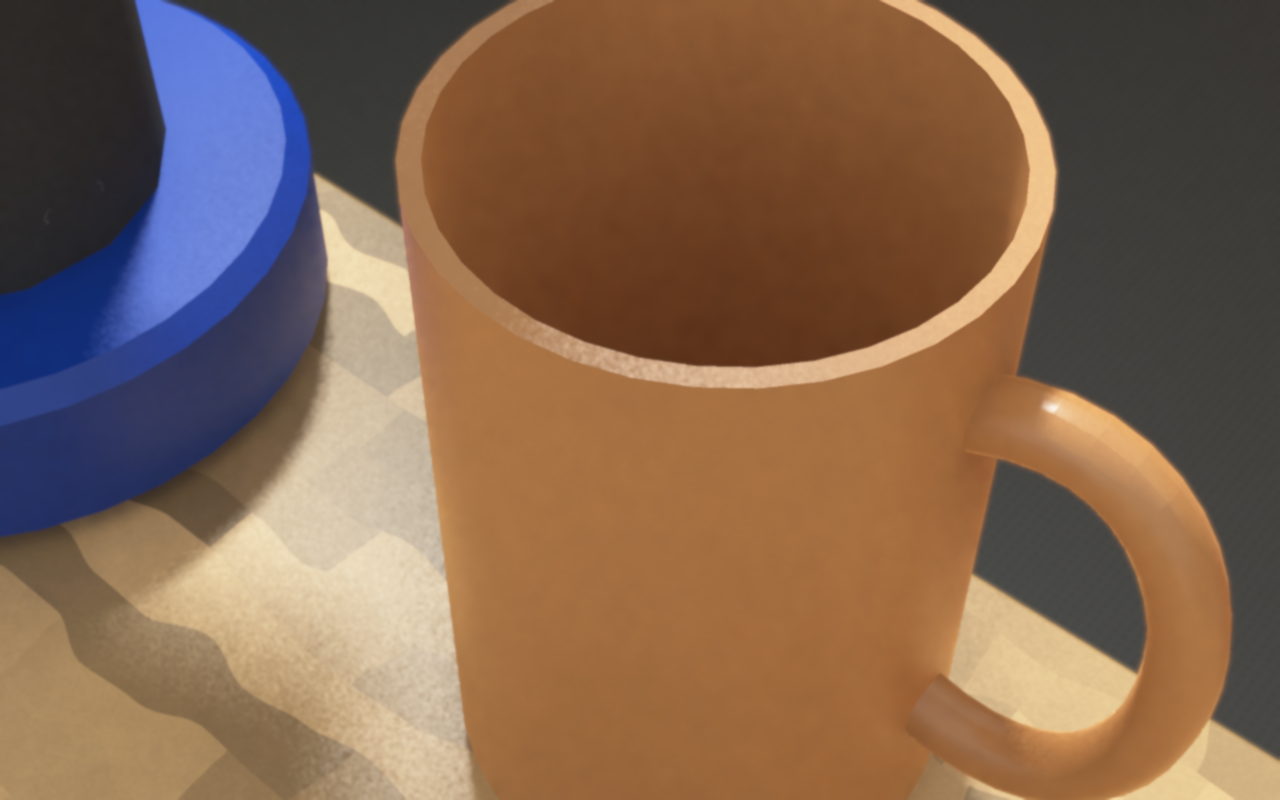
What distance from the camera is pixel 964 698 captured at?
266 mm

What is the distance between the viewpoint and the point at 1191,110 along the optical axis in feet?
6.05

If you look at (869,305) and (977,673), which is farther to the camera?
(977,673)

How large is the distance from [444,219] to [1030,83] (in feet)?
5.61

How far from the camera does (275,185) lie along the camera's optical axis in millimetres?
333

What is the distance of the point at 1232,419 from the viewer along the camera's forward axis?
1571mm

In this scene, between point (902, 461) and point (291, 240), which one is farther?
point (291, 240)

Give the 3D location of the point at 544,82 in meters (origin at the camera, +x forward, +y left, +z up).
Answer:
(0.250, 0.013, 0.042)

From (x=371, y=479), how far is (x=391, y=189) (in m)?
1.46

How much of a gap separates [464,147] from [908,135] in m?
0.06

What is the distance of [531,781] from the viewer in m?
0.27

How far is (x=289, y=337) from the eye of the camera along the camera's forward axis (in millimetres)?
340

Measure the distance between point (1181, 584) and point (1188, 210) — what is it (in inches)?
63.36

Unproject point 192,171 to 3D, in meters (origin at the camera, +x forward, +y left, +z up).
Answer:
(0.336, 0.080, 0.041)

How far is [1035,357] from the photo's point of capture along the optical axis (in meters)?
1.62

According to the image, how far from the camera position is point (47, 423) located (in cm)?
30.4

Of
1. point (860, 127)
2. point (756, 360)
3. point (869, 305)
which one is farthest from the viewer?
point (756, 360)

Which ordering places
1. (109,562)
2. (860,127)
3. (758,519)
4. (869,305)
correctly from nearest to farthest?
(758,519), (860,127), (869,305), (109,562)

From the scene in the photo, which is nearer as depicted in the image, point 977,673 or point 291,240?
point 977,673

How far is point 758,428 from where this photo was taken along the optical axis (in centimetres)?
20.1

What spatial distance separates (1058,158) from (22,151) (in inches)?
62.61

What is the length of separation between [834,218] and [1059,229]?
1506 mm

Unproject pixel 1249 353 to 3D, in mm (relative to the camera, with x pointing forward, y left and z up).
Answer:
(1623, -529, 40)
